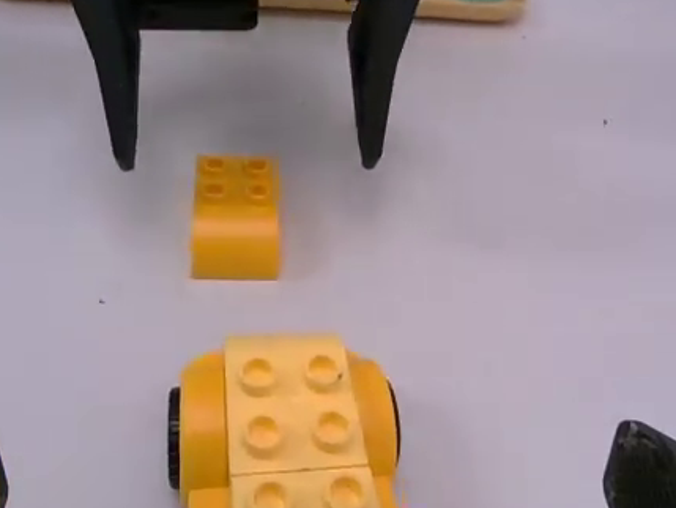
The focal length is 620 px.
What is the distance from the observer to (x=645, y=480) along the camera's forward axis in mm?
88

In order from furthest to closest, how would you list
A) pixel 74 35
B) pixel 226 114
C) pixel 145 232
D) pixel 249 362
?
pixel 74 35, pixel 226 114, pixel 145 232, pixel 249 362

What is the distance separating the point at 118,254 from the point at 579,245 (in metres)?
0.190

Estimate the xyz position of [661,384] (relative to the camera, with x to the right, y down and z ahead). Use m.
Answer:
(0.112, 0.045, 0.221)

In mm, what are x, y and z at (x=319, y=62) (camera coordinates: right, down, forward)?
(-11, -112, 358)

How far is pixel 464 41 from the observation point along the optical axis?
40.3 cm

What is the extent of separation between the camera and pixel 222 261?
0.731ft

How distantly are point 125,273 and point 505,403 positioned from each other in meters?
0.139

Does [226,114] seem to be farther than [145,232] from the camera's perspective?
Yes

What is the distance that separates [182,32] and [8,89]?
0.110m

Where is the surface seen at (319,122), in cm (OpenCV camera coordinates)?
(-1.0, -6.7, 31.2)

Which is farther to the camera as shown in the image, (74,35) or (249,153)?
(74,35)

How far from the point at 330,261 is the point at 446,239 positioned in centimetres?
5.3

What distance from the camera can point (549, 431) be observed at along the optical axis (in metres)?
0.201

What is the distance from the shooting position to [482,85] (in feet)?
1.191

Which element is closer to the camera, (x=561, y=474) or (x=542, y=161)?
(x=561, y=474)

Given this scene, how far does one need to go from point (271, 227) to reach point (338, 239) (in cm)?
3.7

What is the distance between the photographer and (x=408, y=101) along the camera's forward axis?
0.338 m

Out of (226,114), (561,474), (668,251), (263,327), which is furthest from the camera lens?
(226,114)

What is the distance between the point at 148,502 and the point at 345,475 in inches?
2.51

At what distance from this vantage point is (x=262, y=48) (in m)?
0.363

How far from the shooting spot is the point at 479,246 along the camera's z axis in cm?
26.0

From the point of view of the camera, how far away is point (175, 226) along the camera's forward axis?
244 millimetres
